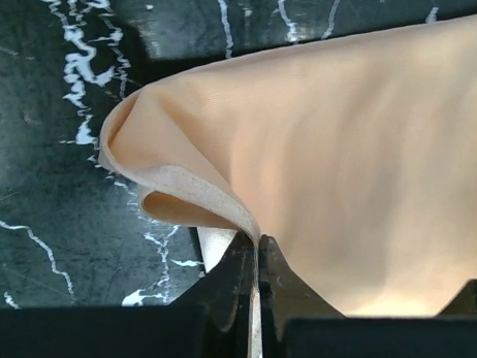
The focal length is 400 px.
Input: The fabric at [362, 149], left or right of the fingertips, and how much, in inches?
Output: 2.0 inches right
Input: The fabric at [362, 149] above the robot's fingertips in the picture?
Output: yes
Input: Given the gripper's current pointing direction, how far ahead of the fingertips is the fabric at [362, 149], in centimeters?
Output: 6.6 centimeters
